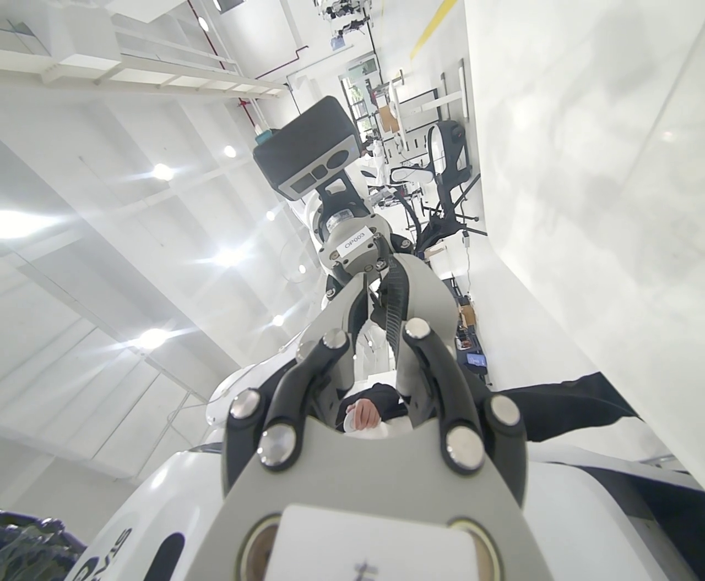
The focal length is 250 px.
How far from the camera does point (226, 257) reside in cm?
489.9

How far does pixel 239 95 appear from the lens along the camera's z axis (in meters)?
5.742

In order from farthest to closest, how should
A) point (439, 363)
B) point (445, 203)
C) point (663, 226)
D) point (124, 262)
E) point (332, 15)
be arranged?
point (332, 15) > point (124, 262) > point (445, 203) > point (663, 226) > point (439, 363)

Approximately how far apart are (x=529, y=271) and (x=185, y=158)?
6157 millimetres

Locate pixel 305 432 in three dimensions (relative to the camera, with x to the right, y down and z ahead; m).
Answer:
(-0.017, 0.041, 0.062)

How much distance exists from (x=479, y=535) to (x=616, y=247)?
0.730 ft

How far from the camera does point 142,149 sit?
4107 millimetres

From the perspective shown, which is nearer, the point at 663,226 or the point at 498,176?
the point at 663,226

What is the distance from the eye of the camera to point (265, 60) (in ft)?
18.751

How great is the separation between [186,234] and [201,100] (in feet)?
9.696

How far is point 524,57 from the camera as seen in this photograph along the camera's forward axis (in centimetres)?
23.3

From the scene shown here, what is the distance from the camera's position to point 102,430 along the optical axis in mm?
3447

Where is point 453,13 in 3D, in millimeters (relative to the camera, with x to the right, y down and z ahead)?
(676, -2206, 2093)

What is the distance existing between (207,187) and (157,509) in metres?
5.784

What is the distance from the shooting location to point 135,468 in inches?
143.50

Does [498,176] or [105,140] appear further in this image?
[105,140]

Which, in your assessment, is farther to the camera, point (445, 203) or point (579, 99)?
point (445, 203)

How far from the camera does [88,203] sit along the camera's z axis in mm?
3416

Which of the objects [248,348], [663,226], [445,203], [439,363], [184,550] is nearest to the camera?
[439,363]

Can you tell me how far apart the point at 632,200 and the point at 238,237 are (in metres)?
5.908

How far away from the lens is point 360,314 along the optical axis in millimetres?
109

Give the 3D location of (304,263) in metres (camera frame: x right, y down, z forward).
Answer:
(-1.849, -0.221, 6.534)

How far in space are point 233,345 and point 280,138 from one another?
5.512 meters
